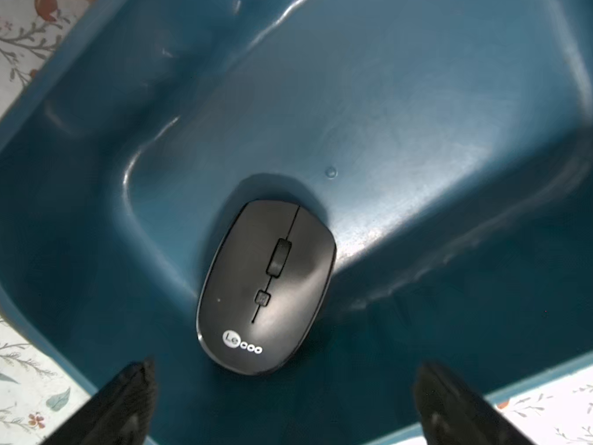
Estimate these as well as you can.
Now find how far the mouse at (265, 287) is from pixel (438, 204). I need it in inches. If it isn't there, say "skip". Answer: 3.6 in
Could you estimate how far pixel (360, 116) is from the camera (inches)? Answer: 5.4 in
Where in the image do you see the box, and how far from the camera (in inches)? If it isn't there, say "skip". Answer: (453, 82), 5.1 in
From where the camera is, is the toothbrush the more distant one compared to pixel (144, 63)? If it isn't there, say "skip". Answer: skip
